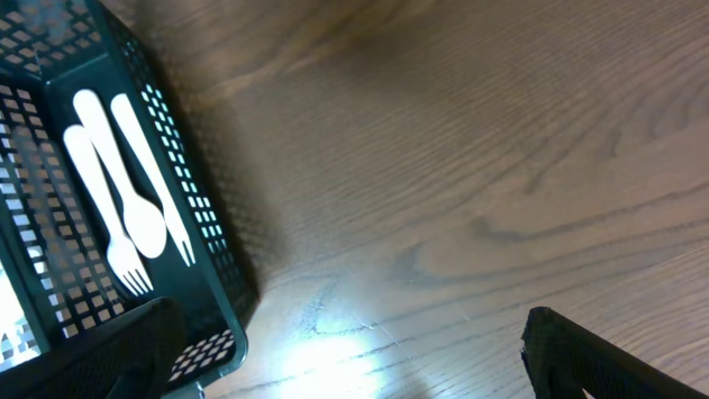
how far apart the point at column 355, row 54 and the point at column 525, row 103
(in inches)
Approx. 5.9 inches
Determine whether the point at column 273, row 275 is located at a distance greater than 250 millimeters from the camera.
Yes
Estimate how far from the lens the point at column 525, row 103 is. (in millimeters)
Approx. 309 millimeters
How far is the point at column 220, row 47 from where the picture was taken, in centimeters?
Approx. 31.8 centimeters
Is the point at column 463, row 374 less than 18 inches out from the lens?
Yes
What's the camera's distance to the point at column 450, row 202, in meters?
Approx. 0.312 meters
